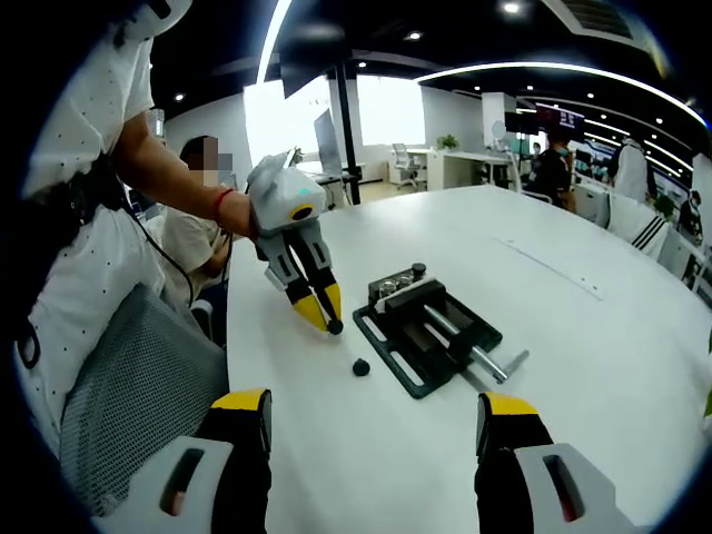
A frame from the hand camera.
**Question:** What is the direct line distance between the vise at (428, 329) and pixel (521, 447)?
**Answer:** 187 mm

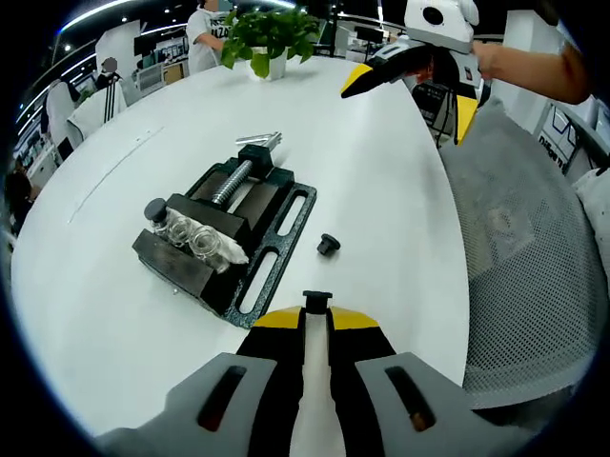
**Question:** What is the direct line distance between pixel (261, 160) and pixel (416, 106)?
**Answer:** 656 mm

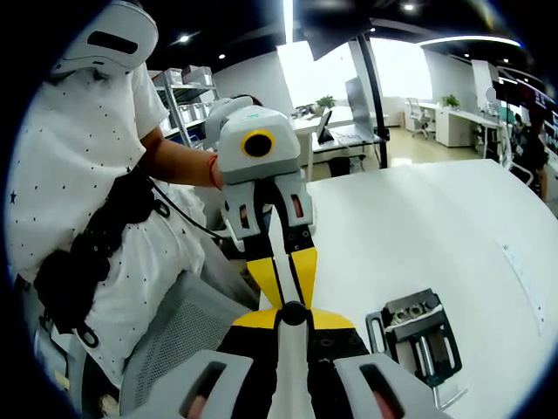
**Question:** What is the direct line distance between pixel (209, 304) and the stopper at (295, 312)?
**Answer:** 216 mm

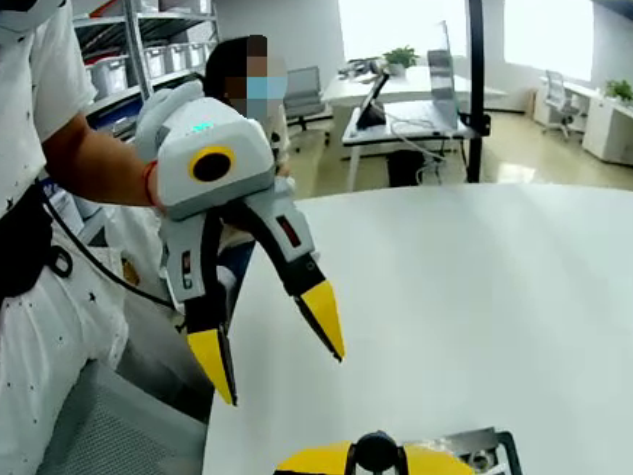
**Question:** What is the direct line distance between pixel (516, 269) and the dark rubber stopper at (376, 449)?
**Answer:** 391 mm

